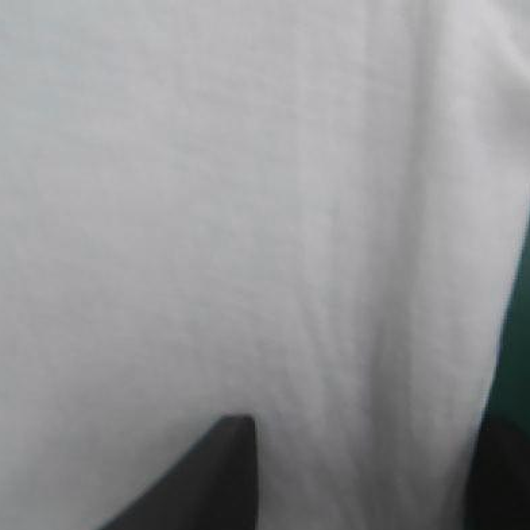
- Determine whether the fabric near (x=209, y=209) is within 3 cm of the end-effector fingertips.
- no
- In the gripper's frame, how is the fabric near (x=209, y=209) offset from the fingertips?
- left by 2.7 cm / up by 4.6 cm / forward by 1.0 cm
